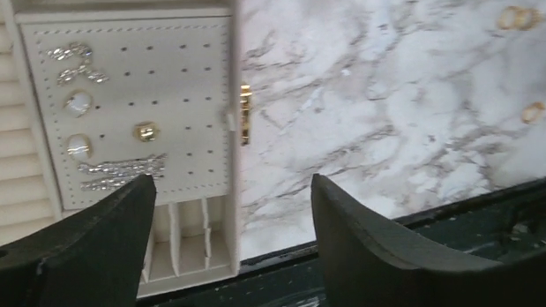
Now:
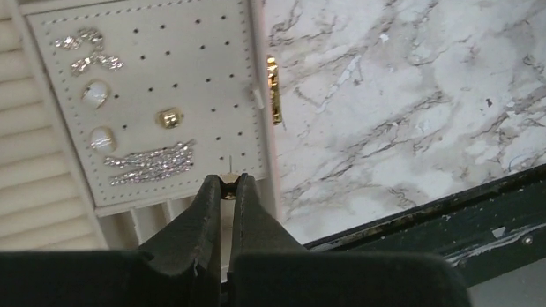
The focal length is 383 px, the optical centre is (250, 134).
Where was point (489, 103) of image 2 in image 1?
[431, 139]
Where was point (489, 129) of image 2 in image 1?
[430, 162]
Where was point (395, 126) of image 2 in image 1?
[348, 153]
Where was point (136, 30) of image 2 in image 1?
[124, 48]
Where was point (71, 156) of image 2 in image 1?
[45, 159]
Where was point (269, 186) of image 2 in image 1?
[231, 201]
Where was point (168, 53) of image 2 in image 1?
[151, 72]
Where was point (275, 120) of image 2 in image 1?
[244, 141]
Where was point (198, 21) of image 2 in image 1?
[183, 46]
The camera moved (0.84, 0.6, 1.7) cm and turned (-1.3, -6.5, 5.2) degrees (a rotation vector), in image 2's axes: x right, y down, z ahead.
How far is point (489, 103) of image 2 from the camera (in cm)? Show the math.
Same point in image 1: (431, 139)
Lens distortion: small
Corrected for the turn = (431, 139) rotated by (1.3, 6.5, -5.2) degrees = (487, 111)
Parallax in y = 111 - 103 = 8 px, too small to triangulate
Depth ~ 34.1 cm
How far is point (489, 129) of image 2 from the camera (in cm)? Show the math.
Same point in image 1: (430, 162)
Lens distortion: small
Corrected for the turn = (430, 162) rotated by (1.3, 6.5, -5.2) degrees = (488, 135)
Parallax in y = 135 - 129 = 6 px, too small to triangulate
Depth ~ 35.4 cm
